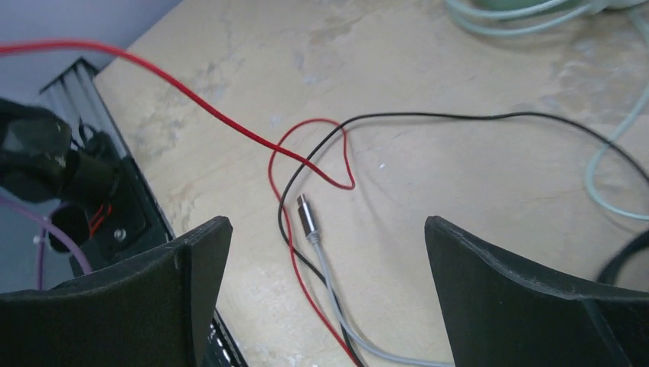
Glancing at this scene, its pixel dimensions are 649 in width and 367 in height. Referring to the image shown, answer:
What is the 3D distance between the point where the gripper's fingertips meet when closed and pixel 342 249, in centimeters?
19.0

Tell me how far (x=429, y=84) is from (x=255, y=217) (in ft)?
0.81

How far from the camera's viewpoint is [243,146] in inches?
16.35

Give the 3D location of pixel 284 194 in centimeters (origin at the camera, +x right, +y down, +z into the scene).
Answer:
(-5.1, 0.6, 36.3)

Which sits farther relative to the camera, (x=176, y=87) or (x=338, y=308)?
(x=176, y=87)

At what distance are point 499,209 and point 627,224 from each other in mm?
96

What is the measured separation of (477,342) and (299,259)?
0.26 meters

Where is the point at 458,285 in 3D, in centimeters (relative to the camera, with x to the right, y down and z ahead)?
(4.3, 3.3, 11.2)

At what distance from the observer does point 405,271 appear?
308 mm

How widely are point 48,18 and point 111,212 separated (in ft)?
1.16

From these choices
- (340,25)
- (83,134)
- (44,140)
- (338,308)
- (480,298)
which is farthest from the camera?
(83,134)

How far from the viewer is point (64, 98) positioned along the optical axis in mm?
562

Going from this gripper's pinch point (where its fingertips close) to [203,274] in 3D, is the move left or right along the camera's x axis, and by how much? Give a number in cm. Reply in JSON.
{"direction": "left", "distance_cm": 4.3}

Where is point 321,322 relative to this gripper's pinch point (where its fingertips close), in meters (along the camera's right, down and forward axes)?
(-0.008, 0.111, 0.165)

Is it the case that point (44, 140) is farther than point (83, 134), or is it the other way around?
point (83, 134)

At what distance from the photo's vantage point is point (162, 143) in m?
0.46

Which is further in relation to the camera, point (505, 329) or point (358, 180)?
point (358, 180)

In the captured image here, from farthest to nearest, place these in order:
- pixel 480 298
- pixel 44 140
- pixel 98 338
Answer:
pixel 44 140 → pixel 480 298 → pixel 98 338

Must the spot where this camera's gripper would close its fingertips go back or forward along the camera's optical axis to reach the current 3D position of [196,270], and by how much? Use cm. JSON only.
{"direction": "back", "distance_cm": 3.9}

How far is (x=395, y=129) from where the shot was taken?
14.25 inches

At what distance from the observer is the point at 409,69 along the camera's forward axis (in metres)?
0.38

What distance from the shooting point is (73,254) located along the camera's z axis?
0.42 metres

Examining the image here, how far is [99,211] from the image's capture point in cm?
42.7

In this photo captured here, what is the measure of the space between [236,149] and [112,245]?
0.19 metres

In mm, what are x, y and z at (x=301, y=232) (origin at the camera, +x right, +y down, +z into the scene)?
(-31, 46, 354)

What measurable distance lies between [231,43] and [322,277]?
37.0 cm

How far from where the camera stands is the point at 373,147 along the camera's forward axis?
0.36 m
